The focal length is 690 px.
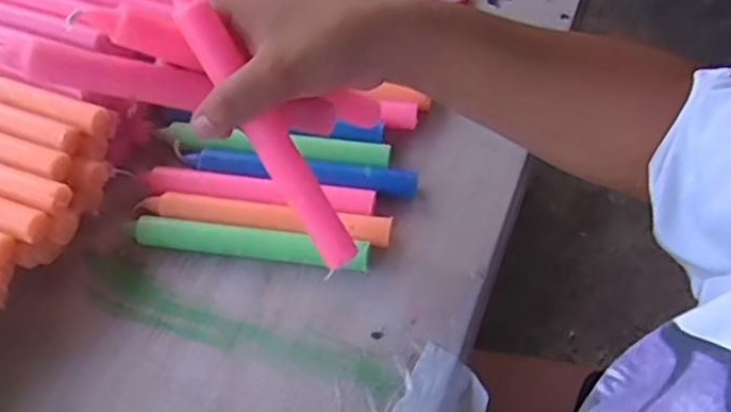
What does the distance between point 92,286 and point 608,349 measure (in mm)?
934

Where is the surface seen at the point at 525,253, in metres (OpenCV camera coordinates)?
(0.281, 0.083, 1.198)

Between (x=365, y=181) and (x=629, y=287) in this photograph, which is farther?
(x=629, y=287)

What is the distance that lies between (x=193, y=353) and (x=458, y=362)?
0.535 feet

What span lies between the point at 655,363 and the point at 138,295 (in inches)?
12.27

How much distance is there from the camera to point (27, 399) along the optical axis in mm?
415

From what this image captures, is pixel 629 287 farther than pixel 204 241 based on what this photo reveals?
Yes

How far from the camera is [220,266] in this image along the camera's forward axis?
0.458 meters

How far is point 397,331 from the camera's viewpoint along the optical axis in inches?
17.08

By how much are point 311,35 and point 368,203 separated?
0.154 m

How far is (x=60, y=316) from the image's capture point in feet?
1.456

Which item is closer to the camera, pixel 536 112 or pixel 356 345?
pixel 536 112

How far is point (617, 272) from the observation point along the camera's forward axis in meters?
1.201

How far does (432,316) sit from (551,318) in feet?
2.602

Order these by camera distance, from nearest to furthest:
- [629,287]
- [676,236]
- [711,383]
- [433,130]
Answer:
[711,383] < [676,236] < [433,130] < [629,287]

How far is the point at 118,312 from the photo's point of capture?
1.462 ft

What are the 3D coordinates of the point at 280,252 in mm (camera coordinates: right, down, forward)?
(-54, 30, 450)

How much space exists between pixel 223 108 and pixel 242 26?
43 mm

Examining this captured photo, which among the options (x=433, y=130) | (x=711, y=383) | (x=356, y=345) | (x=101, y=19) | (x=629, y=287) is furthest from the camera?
(x=629, y=287)

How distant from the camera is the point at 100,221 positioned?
479 millimetres

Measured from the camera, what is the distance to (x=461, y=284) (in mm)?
451

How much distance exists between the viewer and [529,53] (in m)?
0.372

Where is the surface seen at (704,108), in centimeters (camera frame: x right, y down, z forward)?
(18.7, -5.4, 37.1)
